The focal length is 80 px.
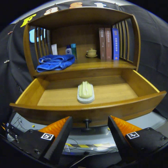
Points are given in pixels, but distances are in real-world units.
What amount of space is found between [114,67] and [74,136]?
39.5cm

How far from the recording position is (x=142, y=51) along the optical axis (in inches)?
25.68

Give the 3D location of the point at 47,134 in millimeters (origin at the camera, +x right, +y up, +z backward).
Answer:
(-46, -67, -64)

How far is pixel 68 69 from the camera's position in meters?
0.343

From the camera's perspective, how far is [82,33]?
0.495m

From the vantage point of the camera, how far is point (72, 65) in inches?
15.50

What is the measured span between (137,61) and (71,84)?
37.4 cm

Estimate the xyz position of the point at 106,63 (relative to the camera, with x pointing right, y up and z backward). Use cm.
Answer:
(11.9, 13.1, -38.9)

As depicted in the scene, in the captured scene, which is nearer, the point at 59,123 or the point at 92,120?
the point at 59,123

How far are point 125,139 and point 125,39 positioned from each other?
0.541 m

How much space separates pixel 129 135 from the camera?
0.173 feet

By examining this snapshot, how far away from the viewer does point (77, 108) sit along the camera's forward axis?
13.9 centimetres

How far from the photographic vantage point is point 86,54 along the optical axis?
60.7 cm

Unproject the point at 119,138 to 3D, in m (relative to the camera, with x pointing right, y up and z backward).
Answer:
(0.041, -0.075, -0.061)

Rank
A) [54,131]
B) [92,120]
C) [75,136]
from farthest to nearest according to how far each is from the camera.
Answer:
1. [75,136]
2. [92,120]
3. [54,131]

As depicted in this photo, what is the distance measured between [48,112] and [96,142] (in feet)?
0.829

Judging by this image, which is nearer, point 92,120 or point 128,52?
point 92,120

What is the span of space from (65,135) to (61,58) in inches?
14.52

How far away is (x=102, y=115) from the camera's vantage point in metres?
0.152

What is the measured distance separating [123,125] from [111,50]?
48.8cm

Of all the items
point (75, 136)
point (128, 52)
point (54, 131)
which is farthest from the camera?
point (128, 52)

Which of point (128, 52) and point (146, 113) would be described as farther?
point (128, 52)

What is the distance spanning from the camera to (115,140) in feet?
0.233
